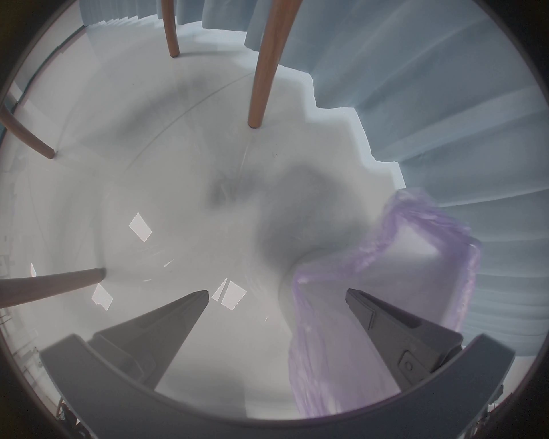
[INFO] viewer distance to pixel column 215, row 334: 221 mm
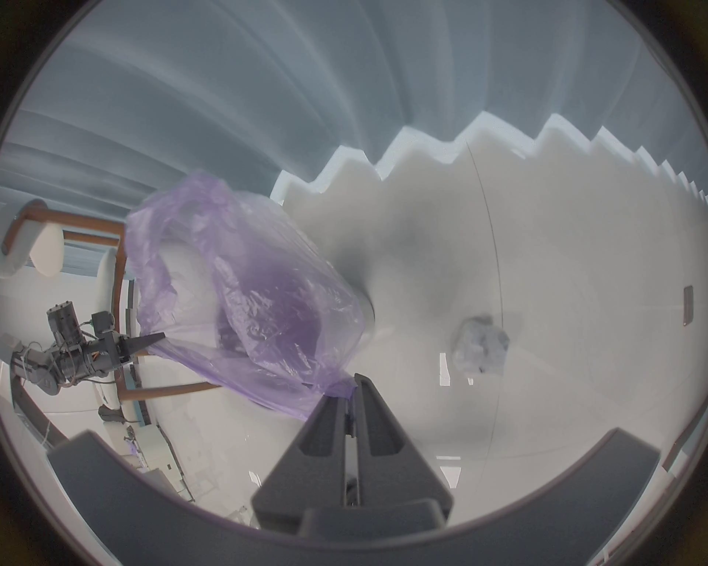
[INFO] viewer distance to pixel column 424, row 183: 390 mm
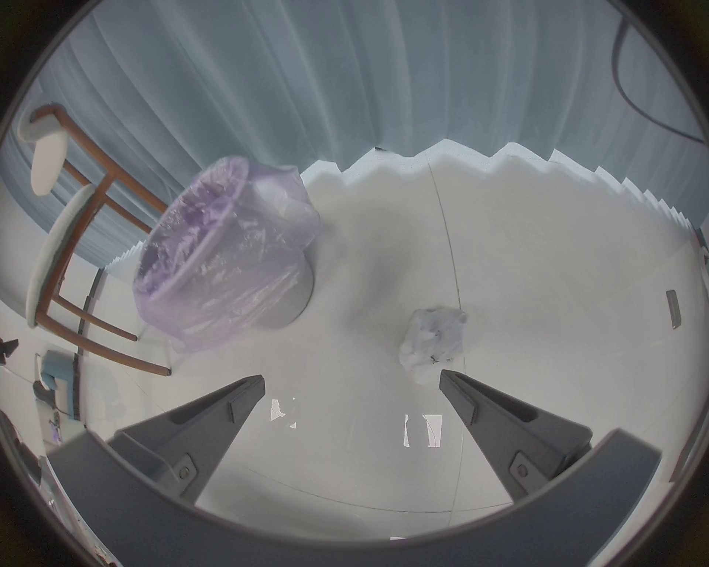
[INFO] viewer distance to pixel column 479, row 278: 282 mm
